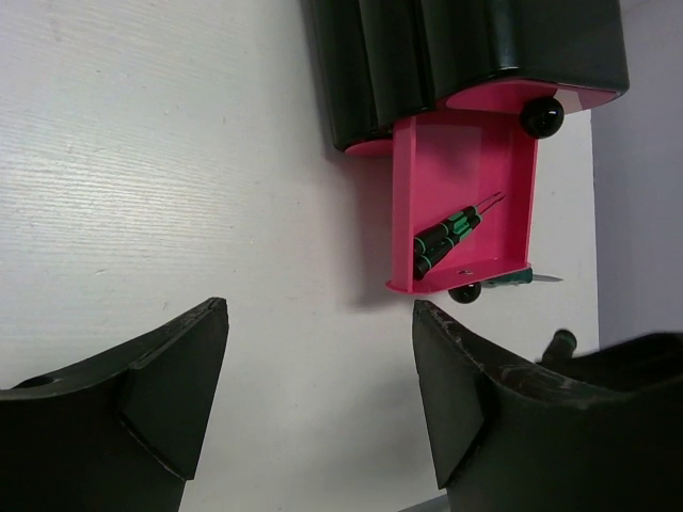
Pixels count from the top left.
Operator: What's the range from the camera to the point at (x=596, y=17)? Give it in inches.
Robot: I'd say 11.6 in.
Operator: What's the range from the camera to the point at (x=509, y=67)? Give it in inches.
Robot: The point at (x=509, y=67) sits about 9.5 in away.
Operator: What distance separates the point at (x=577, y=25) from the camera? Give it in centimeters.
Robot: Maybe 28.0 cm.
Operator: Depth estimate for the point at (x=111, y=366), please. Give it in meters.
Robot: I'd estimate 0.085 m.
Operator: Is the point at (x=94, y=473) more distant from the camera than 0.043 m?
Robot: yes
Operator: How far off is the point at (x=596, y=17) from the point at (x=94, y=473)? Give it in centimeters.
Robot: Estimated: 38.3 cm.
